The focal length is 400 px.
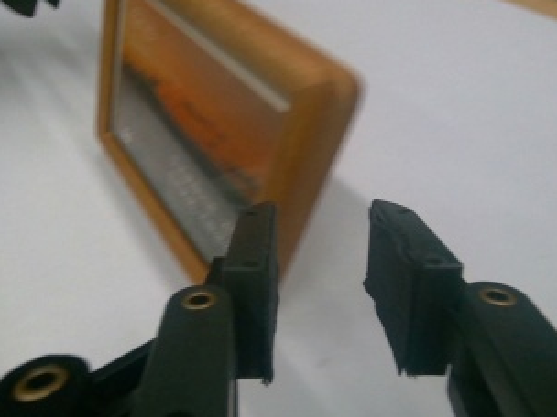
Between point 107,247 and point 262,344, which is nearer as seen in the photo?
point 262,344

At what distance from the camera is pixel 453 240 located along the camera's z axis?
21.4 cm

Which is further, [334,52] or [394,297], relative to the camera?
[334,52]

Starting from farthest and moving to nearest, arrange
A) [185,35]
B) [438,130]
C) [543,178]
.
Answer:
[438,130] → [543,178] → [185,35]

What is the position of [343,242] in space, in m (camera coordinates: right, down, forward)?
(0.035, 0.018, 0.215)

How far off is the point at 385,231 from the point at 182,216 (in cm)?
13.2

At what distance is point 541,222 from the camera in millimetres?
220

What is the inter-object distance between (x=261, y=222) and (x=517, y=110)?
26.9cm

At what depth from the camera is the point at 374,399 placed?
167 millimetres

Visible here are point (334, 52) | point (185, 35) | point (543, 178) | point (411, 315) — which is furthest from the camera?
point (334, 52)

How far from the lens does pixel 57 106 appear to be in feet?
0.977

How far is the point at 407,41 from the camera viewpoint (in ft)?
1.127

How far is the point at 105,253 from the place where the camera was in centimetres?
21.6

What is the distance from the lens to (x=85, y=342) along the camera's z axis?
0.186 meters

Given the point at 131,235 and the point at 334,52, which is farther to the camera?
the point at 334,52

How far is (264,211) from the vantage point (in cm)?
9.9

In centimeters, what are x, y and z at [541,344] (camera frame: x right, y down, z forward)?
(3.8, 2.0, 5.6)

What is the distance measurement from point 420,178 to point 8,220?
0.245m

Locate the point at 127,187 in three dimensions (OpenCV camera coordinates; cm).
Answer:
(-9.2, -1.3, 24.6)

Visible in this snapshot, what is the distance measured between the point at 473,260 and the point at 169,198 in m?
0.161

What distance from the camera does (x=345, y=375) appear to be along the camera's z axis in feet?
0.566

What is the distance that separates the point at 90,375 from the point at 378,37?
0.358 metres

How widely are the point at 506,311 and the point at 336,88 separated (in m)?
0.083
